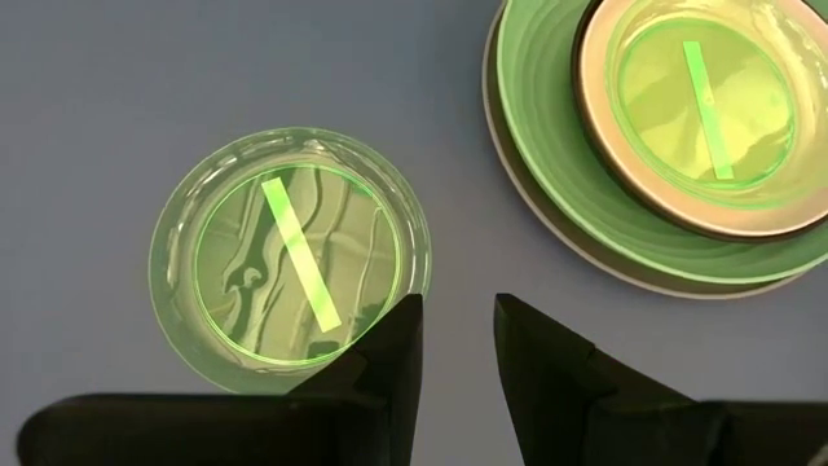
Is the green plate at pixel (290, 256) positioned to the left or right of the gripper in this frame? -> left
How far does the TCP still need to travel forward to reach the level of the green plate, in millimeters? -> 130 millimeters
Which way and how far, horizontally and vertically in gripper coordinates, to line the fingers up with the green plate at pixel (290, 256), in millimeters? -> left 85 millimeters, down 39 millimeters
